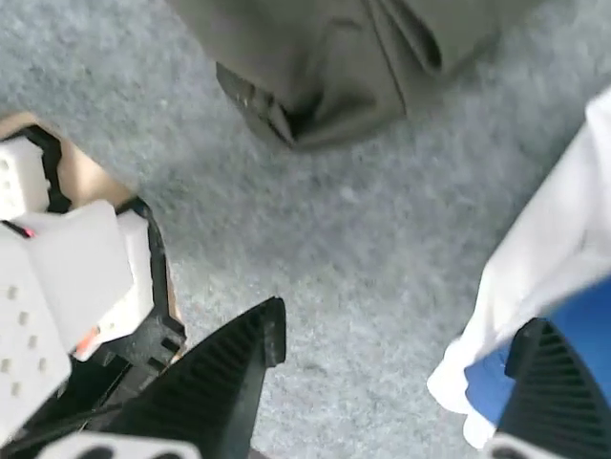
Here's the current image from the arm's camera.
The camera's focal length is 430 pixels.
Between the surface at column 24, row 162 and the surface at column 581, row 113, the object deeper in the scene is the surface at column 24, row 162.
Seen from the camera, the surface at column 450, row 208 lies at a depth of 176 mm.
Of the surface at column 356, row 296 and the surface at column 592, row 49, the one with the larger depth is the surface at column 356, row 296.
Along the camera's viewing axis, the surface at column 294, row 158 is 176 mm out.
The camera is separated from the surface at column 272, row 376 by 230 mm.
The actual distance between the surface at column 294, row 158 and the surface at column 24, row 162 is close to 115 mm.
